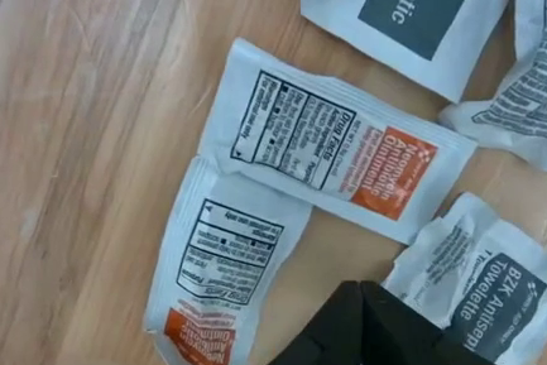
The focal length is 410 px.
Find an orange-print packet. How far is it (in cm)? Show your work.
Location: (217, 273)
Edge pixels: (160, 254), (263, 298)
Apparent size = √((263 − 160)² + (298 − 254)²) = 112 px
Physical size ≈ 2.8 cm
Distance from the camera = focal length × physical size / apparent size = 410 × 2.8 / 112 = 10.2 cm
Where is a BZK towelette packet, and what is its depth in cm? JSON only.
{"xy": [492, 291], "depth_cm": 12.0}
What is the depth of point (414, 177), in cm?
10.4
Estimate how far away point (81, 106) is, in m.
0.088
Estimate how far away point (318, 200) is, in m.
0.100
